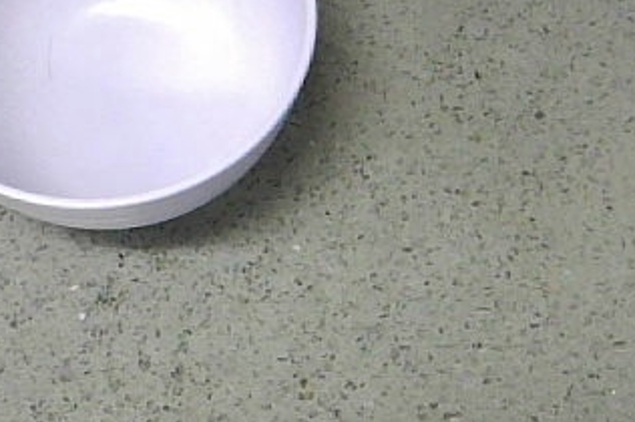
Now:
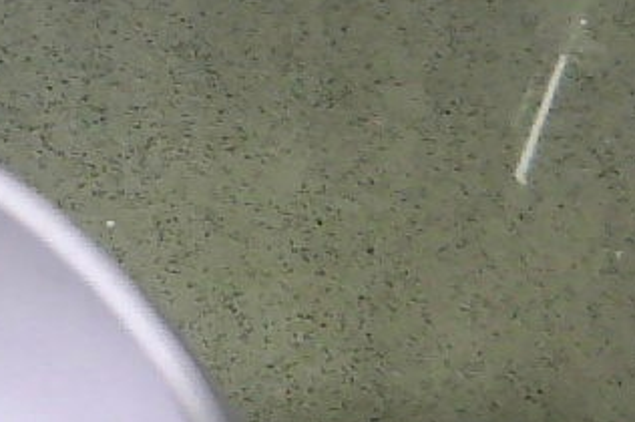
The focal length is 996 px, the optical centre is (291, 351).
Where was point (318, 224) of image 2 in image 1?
[476, 78]
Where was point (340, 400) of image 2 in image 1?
[493, 298]
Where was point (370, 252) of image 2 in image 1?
[540, 117]
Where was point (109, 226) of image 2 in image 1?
hidden
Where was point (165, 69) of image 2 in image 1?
out of view
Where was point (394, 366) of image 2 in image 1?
[563, 261]
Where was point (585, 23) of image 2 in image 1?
out of view
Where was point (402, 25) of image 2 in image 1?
out of view
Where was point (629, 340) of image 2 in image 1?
out of view
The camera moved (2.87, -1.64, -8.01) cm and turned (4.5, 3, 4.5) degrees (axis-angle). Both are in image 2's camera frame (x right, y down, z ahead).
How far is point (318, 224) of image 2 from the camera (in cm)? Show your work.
Same point in image 1: (476, 78)
Lens distortion: small
With the camera's turn undone = (476, 78) rotated by (-4.5, -3, -4.5) degrees = (401, 151)
Disparity in x = 401 - 318 = 83 px
Pixels from centre = 401 - 291 = 110 px
Depth = (focal length · move right - pixels from centre · move ahead) / disparity = (996 · 2.87 - 110 · (-8.01)) / 83 = (2858.52 - (-881.1)) / 83 = 3739.62 / 83 = 45.1 cm
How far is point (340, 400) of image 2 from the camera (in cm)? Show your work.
Same point in image 1: (493, 298)
Lens distortion: small
With the camera's turn undone = (493, 298) rotated by (-4.5, -3, -4.5) degrees = (437, 363)
Disparity in x = 437 - 340 = 97 px
Pixels from centre = 437 - 291 = 146 px
Depth = (focal length · move right - pixels from centre · move ahead) / disparity = (996 · 2.87 - 146 · (-8.01)) / 97 = (2858.52 - (-1169.46)) / 97 = 4027.98 / 97 = 41.5 cm
